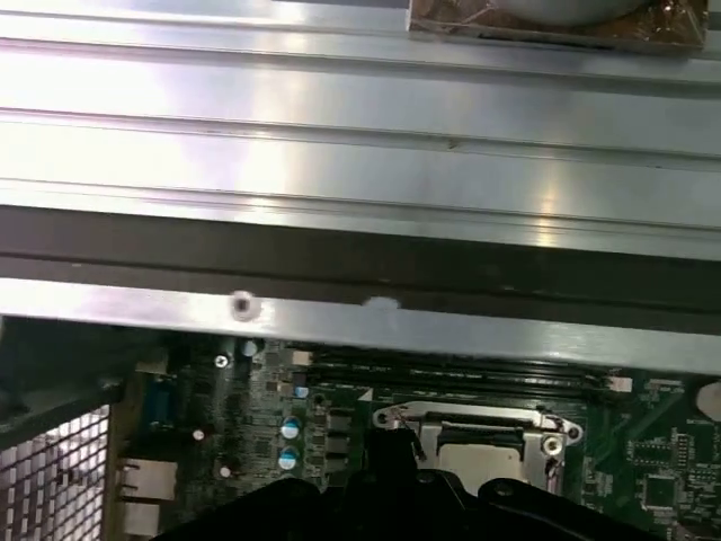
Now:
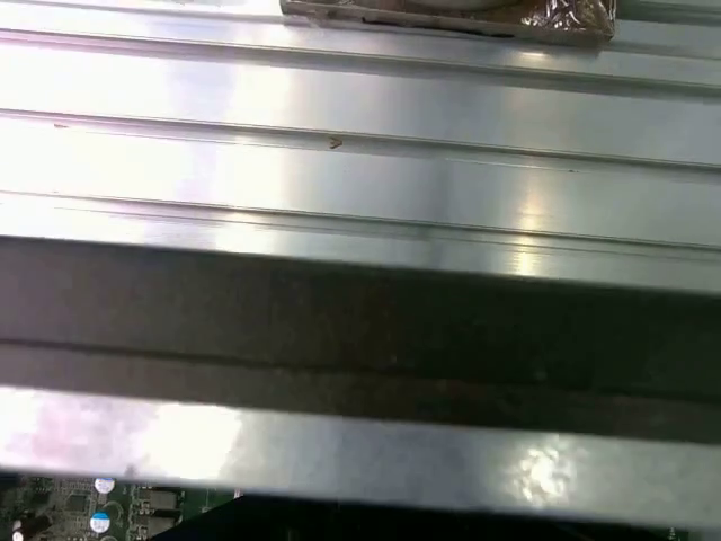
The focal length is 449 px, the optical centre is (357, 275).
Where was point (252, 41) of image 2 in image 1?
[380, 54]
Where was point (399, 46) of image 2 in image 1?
[509, 58]
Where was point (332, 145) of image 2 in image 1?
[450, 146]
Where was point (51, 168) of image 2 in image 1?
[209, 169]
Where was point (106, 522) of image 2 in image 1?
[292, 461]
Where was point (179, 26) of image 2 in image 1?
[316, 41]
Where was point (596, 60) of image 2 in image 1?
[684, 67]
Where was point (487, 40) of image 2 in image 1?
[587, 51]
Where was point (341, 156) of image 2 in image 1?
[459, 156]
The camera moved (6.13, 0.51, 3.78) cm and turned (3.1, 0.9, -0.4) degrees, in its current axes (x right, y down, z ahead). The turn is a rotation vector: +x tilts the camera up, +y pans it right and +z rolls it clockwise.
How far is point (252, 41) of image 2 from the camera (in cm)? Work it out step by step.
Same point in image 1: (380, 54)
Lens distortion: small
Without the rotation = (380, 54) rotated by (-3.1, -0.9, 0.4) degrees = (374, 84)
Shift in x = 374 − 252 = 122 px
Pixels from centre = 374 − 357 = 17 px
Depth = (focal length × move right − pixels from centre × move ahead) / shift = (449 × 6.13 − 17 × 3.78) / 122 = (2752.37 − 64.26) / 122 = 2688.11 / 122 = 22.0 cm
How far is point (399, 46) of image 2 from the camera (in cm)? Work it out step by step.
Same point in image 1: (509, 58)
Lens distortion: small
Without the rotation = (509, 58) rotated by (-3.1, -0.9, 0.4) degrees = (499, 89)
Shift in x = 499 − 399 = 100 px
Pixels from centre = 499 − 357 = 142 px
Depth = (focal length × move right − pixels from centre × move ahead) / shift = (449 × 6.13 − 142 × 3.78) / 100 = (2752.37 − 536.76) / 100 = 2215.61 / 100 = 22.2 cm
